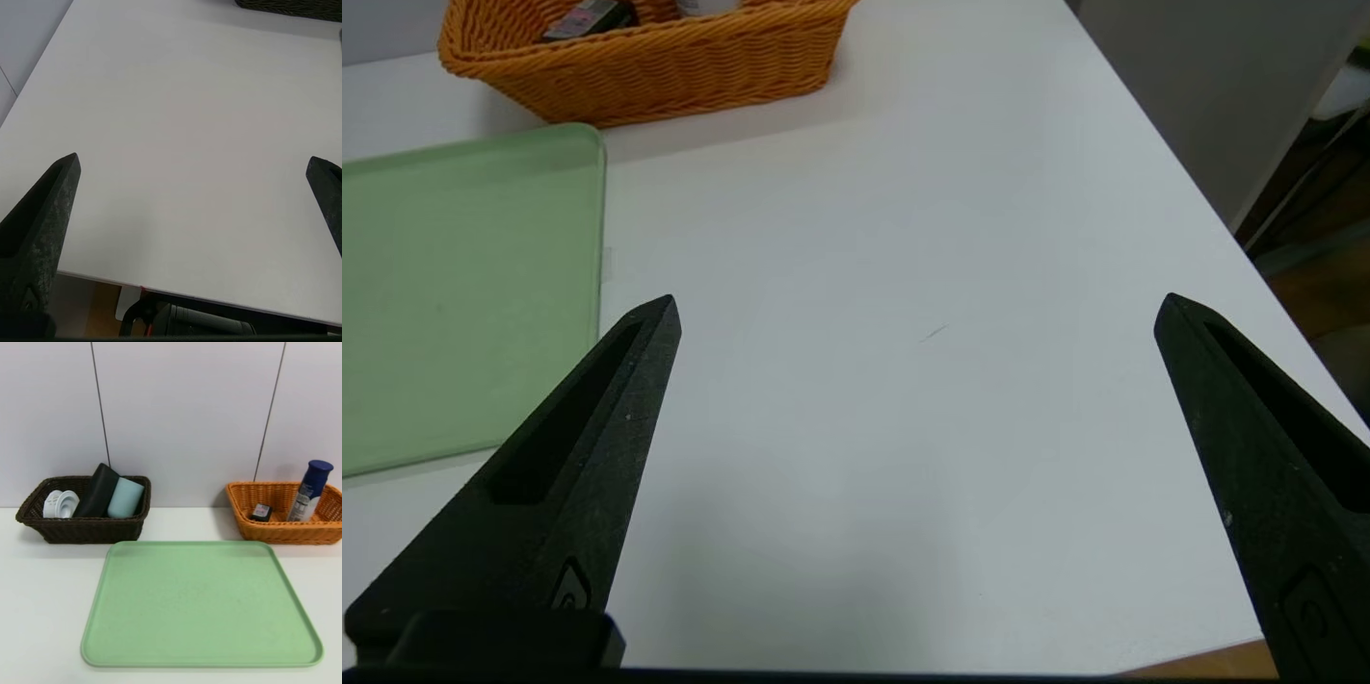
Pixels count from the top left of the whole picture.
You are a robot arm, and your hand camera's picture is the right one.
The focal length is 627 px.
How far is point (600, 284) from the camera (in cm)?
40.0
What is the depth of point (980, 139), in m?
0.46
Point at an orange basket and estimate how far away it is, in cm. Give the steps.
Location: (654, 57)
Edge pixels: (441, 60), (834, 60)
Size in the image = 834 - 441 = 393 px
True size ≈ 26.2 cm
Distance from the camera = focal length * true size / size in the image = 627 * 26.2 / 393 = 41.8 cm
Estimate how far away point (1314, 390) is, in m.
0.33
